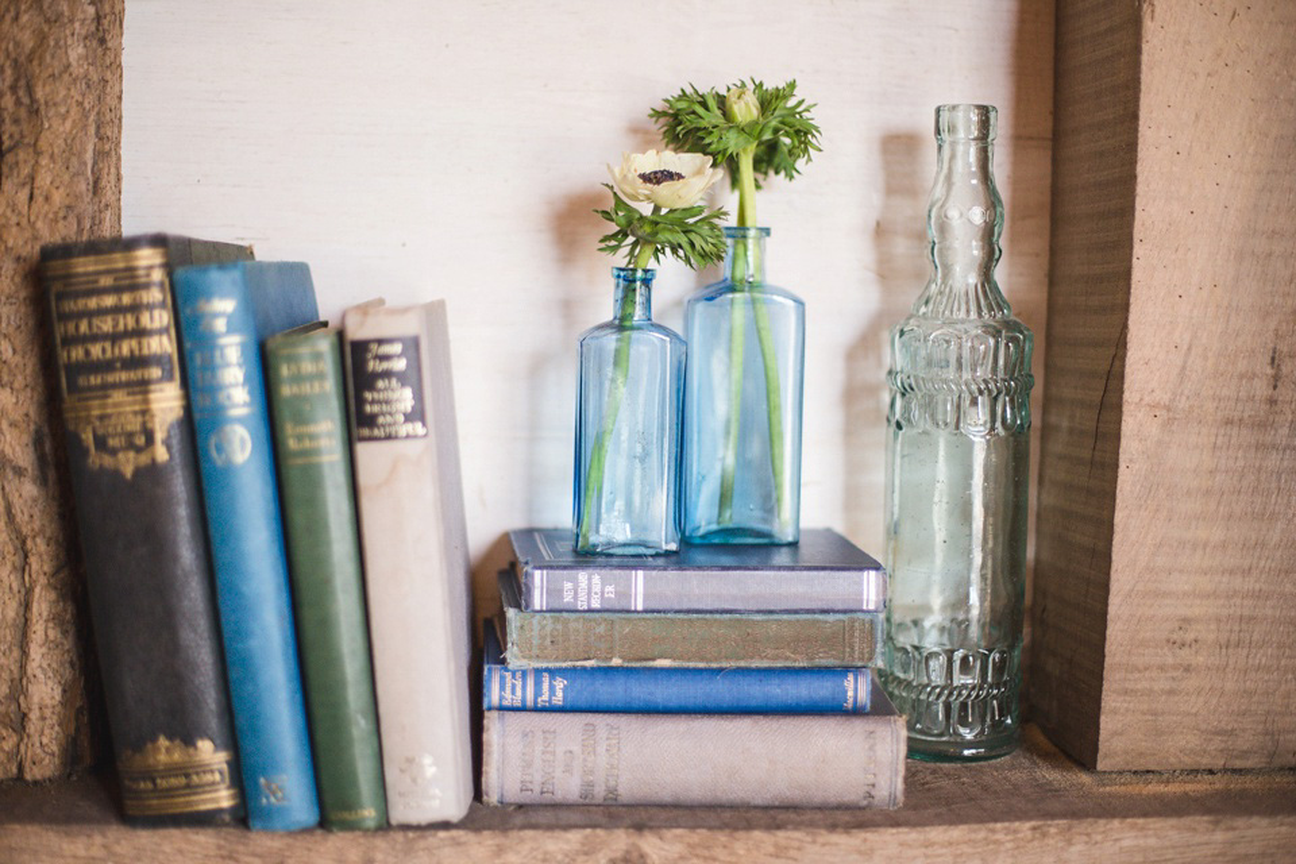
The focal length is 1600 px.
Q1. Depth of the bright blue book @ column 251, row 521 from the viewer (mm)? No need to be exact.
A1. Looks like 657 mm.

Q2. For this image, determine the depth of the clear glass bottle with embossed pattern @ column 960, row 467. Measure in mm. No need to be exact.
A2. Its depth is about 772 mm.

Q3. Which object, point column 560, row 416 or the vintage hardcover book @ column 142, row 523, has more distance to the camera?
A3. Farther: point column 560, row 416

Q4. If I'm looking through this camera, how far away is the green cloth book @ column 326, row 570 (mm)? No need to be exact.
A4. Roughly 659 mm from the viewpoint.

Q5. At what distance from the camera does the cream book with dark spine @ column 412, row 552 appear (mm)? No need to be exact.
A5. I'd estimate 660 mm.

